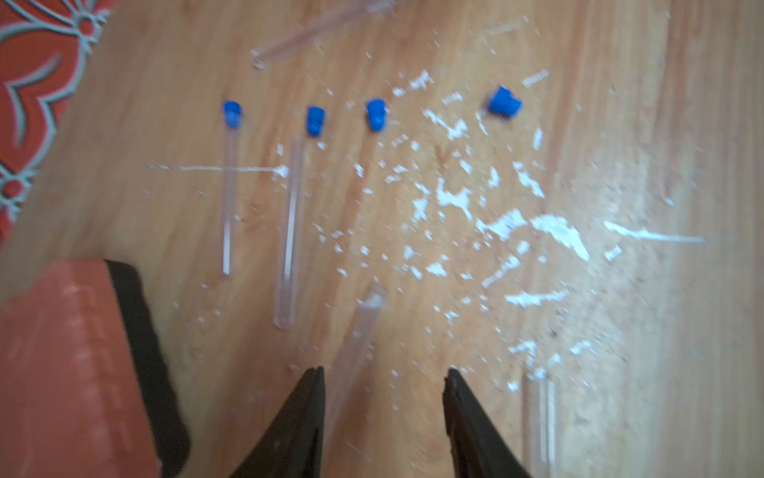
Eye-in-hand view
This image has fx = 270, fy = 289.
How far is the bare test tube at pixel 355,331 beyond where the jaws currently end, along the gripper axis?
Around 8.4 cm forward.
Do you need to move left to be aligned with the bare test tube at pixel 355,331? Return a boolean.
True
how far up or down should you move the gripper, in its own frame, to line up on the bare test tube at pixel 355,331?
It's 6.4 cm down.
